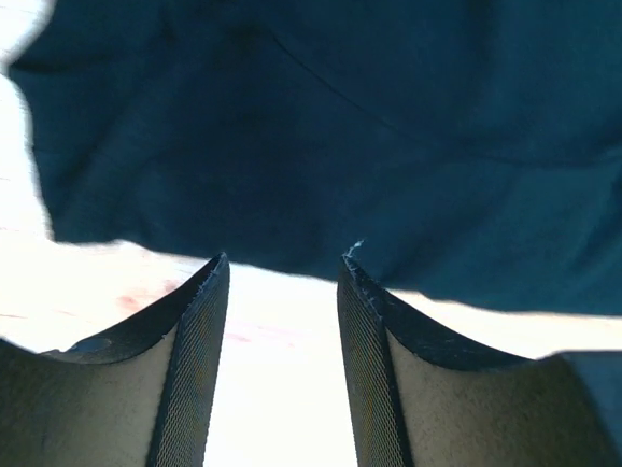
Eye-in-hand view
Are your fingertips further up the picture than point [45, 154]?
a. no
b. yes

a

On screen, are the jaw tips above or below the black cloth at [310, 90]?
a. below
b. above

a

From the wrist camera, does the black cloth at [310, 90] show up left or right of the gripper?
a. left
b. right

b

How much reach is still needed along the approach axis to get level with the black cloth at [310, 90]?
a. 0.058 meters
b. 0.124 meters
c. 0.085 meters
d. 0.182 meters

a

